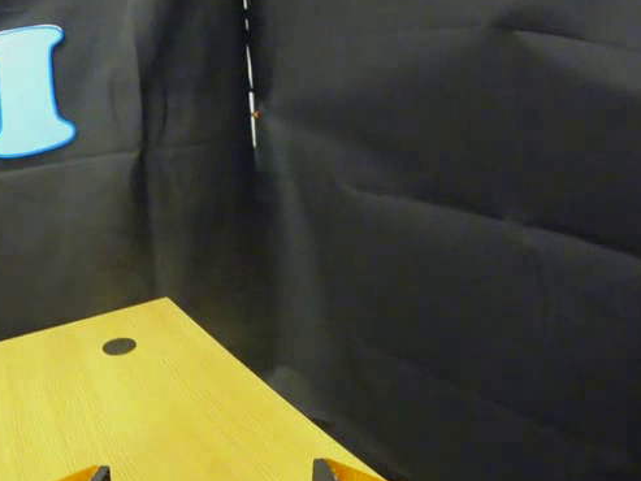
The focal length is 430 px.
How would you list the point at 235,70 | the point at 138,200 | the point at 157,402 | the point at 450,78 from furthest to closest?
the point at 235,70
the point at 138,200
the point at 450,78
the point at 157,402

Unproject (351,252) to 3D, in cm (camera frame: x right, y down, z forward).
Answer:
(6.7, 2.6, 91.1)

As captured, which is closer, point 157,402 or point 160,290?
point 157,402

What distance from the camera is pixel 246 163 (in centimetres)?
96.8

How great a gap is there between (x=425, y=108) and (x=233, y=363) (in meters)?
0.578

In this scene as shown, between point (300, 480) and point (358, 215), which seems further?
point (358, 215)

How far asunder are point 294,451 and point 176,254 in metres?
0.587

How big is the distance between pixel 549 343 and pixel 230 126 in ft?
2.620

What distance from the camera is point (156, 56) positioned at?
764mm

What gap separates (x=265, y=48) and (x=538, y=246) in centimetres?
73.1

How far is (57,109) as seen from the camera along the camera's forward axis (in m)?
0.653

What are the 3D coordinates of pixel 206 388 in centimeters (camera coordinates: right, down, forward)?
(-13.8, 20.6, 48.9)

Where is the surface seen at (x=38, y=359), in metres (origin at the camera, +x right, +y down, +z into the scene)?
(-0.421, 0.192, 0.520)

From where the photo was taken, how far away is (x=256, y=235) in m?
1.019

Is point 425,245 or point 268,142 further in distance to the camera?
point 268,142

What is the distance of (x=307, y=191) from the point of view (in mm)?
956

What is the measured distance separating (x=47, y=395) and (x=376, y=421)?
75.7 cm

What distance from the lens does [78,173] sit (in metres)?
0.690

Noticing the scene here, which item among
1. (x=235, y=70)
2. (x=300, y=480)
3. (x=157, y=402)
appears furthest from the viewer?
(x=235, y=70)

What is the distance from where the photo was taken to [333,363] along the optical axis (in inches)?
39.87

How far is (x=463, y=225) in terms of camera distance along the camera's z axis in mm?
730

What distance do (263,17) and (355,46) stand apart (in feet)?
0.911

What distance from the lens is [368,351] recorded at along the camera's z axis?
3.046 ft
